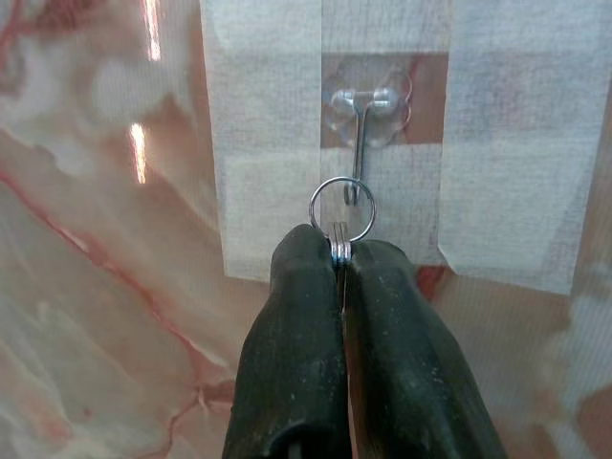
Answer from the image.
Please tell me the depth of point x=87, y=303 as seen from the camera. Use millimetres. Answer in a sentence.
The camera is separated from point x=87, y=303 by 158 millimetres.
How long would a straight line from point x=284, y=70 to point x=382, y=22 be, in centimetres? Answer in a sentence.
A straight line from point x=284, y=70 to point x=382, y=22 would be 2.6 centimetres long.
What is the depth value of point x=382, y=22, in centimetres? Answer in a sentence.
In this image, the depth of point x=382, y=22 is roughly 9.1 centimetres.
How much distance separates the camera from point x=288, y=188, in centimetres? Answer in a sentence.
Relative to the camera, point x=288, y=188 sits at a depth of 11.1 centimetres.
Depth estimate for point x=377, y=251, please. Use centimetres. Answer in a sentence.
From the lens, point x=377, y=251 is about 10.0 centimetres away.
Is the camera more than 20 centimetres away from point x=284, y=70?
nope
